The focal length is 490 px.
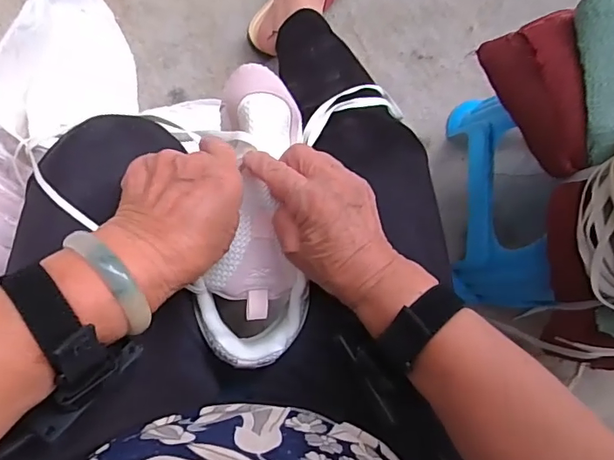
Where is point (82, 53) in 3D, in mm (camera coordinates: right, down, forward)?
(-237, -186, 516)

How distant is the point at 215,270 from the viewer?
1.205 ft

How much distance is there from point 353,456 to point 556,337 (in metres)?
0.32

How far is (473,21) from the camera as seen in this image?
0.77 metres

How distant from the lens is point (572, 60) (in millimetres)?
466

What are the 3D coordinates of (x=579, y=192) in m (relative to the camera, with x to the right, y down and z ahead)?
(0.257, -0.035, 0.460)

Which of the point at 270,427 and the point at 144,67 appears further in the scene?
the point at 144,67

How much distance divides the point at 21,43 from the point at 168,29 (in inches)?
11.61

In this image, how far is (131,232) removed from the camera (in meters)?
0.28

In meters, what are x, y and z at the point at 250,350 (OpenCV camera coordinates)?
(-0.043, 0.092, 0.372)

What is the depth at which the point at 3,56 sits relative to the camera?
1.461ft

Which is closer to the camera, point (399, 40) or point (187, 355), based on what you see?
point (187, 355)

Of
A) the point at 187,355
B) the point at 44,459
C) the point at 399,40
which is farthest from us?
the point at 399,40

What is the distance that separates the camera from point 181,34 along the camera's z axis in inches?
28.47

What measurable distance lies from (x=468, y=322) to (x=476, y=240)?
395 millimetres

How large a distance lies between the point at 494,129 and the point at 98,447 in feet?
1.89

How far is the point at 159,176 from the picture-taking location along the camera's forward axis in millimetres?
294

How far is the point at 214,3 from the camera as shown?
0.73 metres

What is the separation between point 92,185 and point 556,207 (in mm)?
421

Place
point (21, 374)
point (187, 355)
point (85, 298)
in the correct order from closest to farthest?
point (21, 374)
point (85, 298)
point (187, 355)

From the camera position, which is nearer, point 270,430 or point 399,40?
point 270,430

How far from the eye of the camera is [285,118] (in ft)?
1.26

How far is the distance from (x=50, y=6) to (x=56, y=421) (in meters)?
0.42
